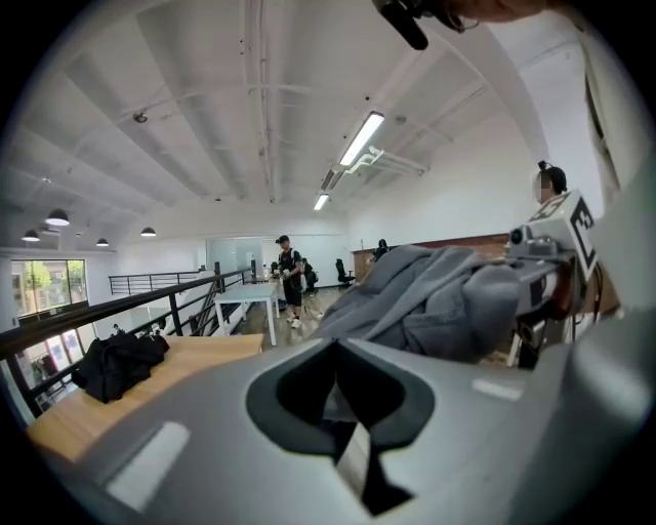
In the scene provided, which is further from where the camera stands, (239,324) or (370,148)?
(239,324)

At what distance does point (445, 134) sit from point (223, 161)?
15.389 feet

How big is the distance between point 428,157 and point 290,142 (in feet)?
8.803

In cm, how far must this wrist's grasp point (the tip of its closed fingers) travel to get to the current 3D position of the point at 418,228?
352.2

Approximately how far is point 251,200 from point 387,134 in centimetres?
499.1

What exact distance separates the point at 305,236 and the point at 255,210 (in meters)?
2.128

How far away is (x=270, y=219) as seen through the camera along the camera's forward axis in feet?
17.659

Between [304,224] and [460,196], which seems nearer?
[460,196]

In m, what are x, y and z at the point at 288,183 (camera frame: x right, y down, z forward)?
(-1.317, -2.340, 4.270)

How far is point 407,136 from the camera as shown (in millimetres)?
2143

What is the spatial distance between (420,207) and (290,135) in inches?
116.28

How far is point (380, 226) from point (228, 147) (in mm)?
4252

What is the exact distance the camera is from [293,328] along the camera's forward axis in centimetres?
261.0

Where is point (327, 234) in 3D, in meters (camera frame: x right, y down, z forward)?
(-0.187, -1.005, 5.787)

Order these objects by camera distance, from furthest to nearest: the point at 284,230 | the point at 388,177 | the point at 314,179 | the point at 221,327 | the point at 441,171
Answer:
the point at 284,230
the point at 314,179
the point at 388,177
the point at 441,171
the point at 221,327

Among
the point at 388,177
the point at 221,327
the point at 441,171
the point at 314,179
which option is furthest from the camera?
the point at 314,179

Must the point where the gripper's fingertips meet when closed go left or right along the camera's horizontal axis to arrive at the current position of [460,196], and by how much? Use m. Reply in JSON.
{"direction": "right", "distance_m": 2.103}

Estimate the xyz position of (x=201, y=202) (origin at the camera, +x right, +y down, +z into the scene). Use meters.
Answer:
(-4.953, -2.210, 4.622)

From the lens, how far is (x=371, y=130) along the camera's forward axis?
1.715 m

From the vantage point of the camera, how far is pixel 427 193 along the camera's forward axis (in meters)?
2.631

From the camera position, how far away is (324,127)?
2.253 metres

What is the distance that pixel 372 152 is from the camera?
2.116 m

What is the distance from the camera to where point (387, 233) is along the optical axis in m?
3.983

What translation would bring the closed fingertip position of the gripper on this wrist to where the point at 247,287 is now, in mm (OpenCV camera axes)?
(-1576, 443, 2521)

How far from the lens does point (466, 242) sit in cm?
207.7

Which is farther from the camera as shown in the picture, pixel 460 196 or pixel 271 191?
pixel 271 191

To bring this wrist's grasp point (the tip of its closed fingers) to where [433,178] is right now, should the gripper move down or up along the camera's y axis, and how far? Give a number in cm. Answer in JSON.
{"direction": "up", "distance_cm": 160.9}
